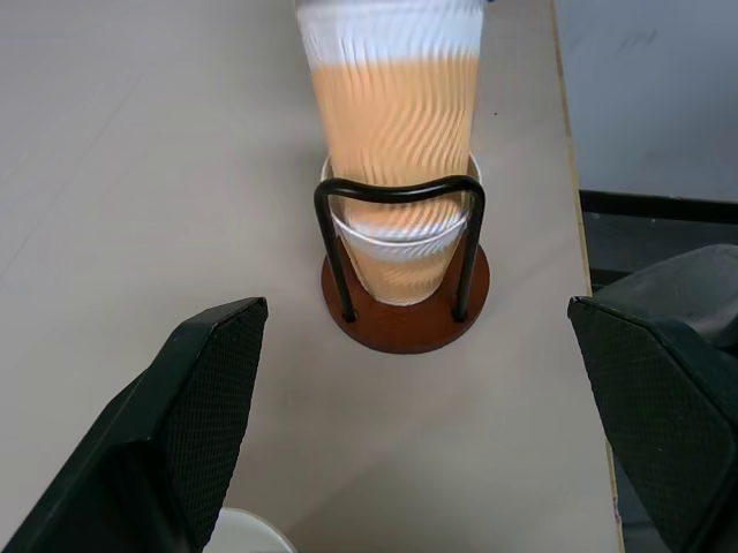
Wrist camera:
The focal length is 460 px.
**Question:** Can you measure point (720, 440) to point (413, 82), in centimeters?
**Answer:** about 13.2 centimeters

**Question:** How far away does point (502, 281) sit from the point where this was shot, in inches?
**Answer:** about 11.4 inches

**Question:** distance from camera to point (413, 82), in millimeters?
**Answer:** about 153 millimeters

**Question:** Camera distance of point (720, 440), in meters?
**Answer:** about 0.060 meters

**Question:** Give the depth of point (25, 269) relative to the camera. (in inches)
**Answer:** about 12.9 inches

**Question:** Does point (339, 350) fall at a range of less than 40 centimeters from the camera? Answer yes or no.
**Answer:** yes

